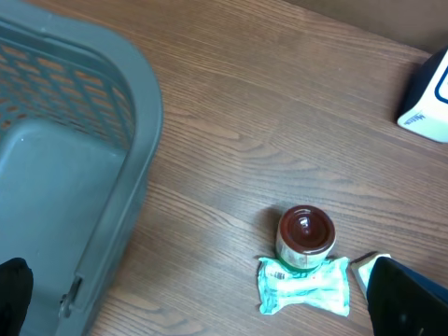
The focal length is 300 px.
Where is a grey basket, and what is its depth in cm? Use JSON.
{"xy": [26, 106], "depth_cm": 41.5}
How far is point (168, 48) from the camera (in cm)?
50.8
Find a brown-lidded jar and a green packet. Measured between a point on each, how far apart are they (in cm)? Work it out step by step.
Brown-lidded jar: at (306, 227), depth: about 36.8 cm
Green packet: at (316, 287), depth: about 40.9 cm
Offset in the image plane: about 9.5 cm
Depth offset = 40.9 - 36.8 = 4.1 cm
Straight-line distance = sqrt(offset in the image plane^2 + depth offset^2) = sqrt(9.5^2 + 4.1^2) = 10.3 cm
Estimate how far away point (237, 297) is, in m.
0.436
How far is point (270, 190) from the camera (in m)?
0.463
